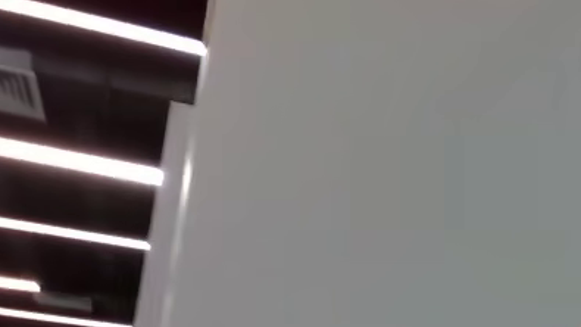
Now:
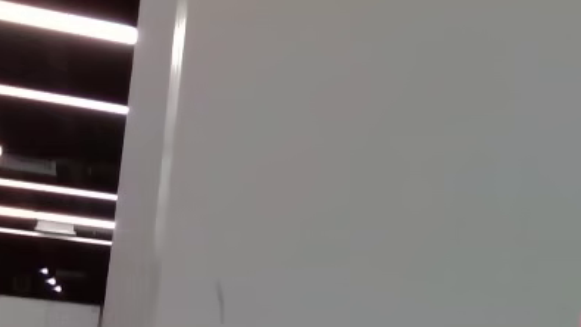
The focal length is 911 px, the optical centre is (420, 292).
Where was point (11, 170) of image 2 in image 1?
[47, 305]
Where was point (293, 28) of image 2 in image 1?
[287, 226]
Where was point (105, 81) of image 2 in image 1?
[141, 219]
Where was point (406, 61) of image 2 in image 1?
[404, 253]
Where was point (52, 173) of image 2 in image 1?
[87, 308]
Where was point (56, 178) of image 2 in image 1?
[92, 313]
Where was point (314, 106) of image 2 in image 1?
[307, 304]
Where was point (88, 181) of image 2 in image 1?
[124, 316]
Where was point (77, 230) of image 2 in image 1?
out of view
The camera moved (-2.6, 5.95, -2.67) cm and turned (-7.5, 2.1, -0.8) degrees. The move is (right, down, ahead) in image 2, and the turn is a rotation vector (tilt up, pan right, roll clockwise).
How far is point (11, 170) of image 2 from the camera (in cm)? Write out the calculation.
Same point in image 1: (47, 305)
Lens distortion: small
With the camera's turn undone = (47, 305) rotated by (7.5, -2.1, 0.8) degrees = (5, 179)
Disparity in y = 179 - 170 = 9 px, too small to triangulate
Estimated depth ≈ 550.6 cm
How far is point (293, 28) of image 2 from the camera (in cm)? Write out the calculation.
Same point in image 1: (287, 226)
Lens distortion: small
With the camera's turn undone = (287, 226) rotated by (7.5, -2.1, 0.8) degrees = (252, 101)
Disparity in y = 101 - 28 = 73 px
Pixels from centre = 101 - 292 = -191 px
Depth = (focal length * move down - pixels from centre * move ahead) / disparity = (911 * 5.95 - (-191) * (-2.67)) / 73 = (5420.45 - 509.97) / 73 = 4910.48 / 73 = 67.3 cm
